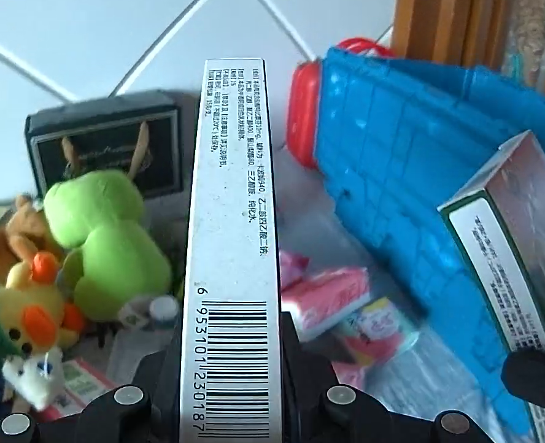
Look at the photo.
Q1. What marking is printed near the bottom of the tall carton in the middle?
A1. It has a black striped barcode with a row of digits beside it.

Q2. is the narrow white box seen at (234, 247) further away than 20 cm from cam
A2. No

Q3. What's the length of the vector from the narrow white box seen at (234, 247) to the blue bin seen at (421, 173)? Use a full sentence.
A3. The distance of the narrow white box seen at (234, 247) from the blue bin seen at (421, 173) is about 36.8 cm.

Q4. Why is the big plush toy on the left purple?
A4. The big plush toy on the left is actually bright green, not purple.

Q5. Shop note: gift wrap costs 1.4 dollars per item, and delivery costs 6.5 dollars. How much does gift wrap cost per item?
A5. Gift wrap costs 1.4 dollars per item.

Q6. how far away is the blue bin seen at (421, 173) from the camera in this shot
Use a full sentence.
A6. From the viewpoint of this photo, the blue bin seen at (421, 173) is 41.0 cm away.

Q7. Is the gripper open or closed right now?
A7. Closed around an item

